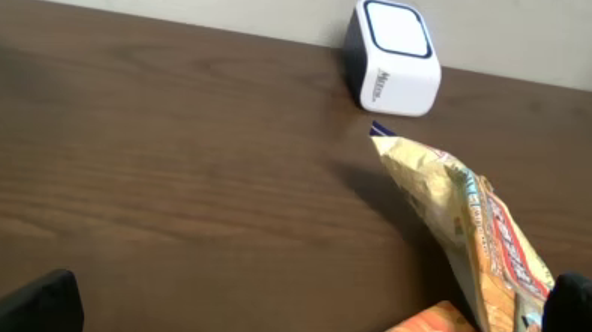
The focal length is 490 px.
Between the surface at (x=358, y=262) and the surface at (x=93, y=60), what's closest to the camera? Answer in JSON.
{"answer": "surface at (x=358, y=262)"}
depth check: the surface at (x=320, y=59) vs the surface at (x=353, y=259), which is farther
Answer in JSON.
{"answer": "surface at (x=320, y=59)"}
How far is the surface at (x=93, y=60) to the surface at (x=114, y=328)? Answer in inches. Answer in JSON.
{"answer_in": 11.5}
